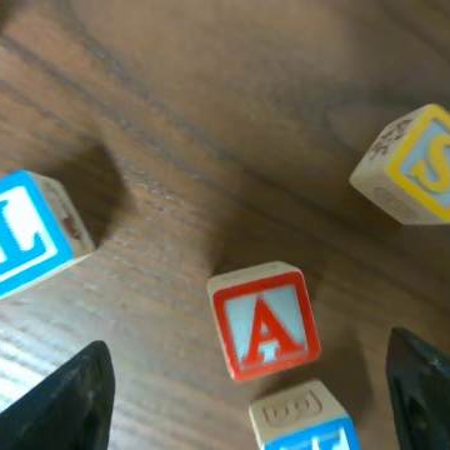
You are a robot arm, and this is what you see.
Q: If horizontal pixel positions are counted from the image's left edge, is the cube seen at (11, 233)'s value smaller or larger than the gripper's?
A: smaller
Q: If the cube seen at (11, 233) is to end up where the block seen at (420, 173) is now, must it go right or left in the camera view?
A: right
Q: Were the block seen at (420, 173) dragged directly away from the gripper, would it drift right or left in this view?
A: right
